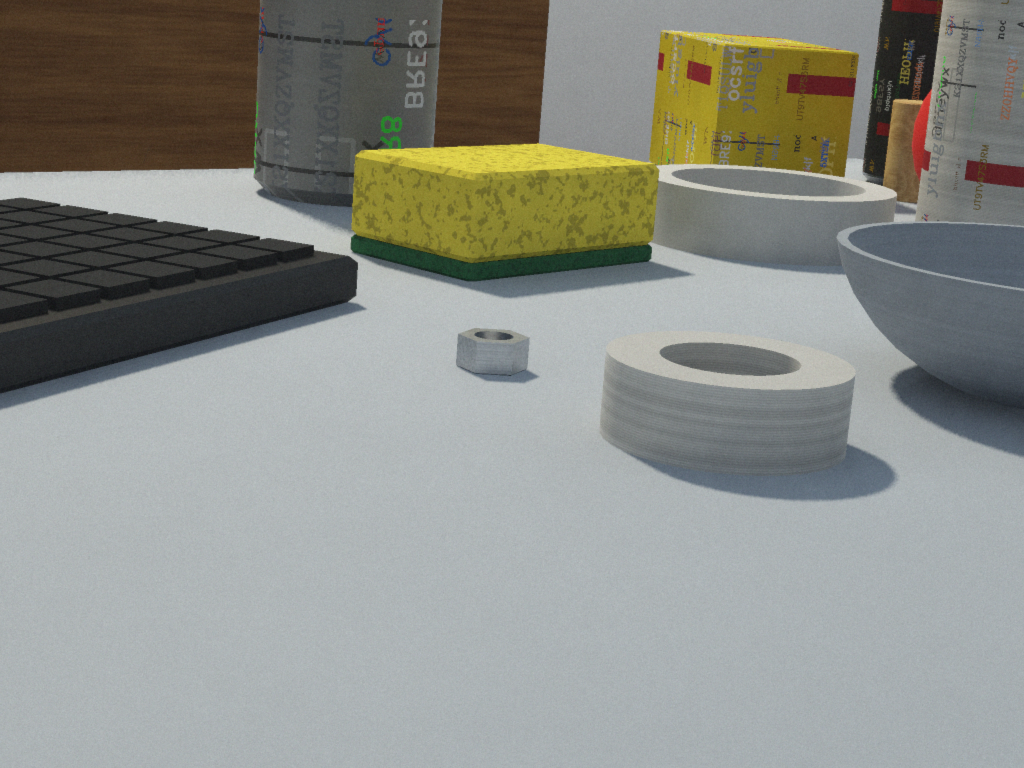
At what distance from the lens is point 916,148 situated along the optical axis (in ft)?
2.514

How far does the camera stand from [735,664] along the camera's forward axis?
0.895ft

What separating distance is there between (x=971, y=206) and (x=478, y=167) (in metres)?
0.187

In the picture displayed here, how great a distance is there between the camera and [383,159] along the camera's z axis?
0.589 m

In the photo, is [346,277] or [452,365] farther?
[346,277]

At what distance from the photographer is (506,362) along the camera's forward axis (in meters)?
0.446

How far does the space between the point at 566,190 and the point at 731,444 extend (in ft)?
0.763

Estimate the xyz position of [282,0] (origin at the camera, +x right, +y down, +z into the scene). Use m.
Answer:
(-0.090, -0.151, 0.692)

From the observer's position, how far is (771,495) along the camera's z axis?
36.2 centimetres

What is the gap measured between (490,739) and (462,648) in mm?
32

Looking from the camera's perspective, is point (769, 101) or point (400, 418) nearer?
point (400, 418)

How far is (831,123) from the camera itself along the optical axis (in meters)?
0.834

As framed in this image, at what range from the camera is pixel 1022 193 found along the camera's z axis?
627 mm

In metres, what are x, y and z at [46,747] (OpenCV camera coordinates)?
(-0.060, 0.047, 0.229)

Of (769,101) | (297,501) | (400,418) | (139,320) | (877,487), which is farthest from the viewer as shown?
(769,101)

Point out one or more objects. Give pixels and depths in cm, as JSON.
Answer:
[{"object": "sponge", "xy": [502, 209], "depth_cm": 57.0}]

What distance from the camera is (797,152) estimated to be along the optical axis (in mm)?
835

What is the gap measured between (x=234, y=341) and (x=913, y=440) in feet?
0.576
